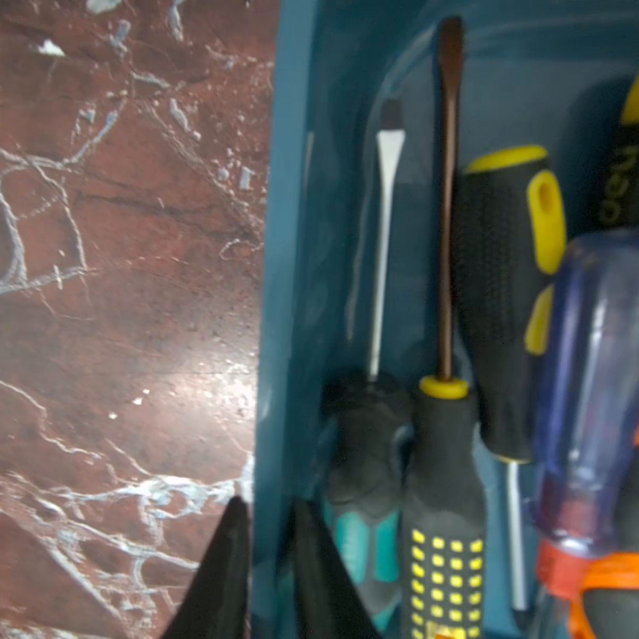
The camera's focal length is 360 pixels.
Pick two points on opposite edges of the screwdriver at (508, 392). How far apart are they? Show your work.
Actual size ≈ 12.7 cm
Edges: (508, 148), (508, 560)
Size in the image = 560 - 148 = 412 px
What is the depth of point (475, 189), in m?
0.094
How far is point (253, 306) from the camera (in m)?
0.135
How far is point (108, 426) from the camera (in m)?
0.163
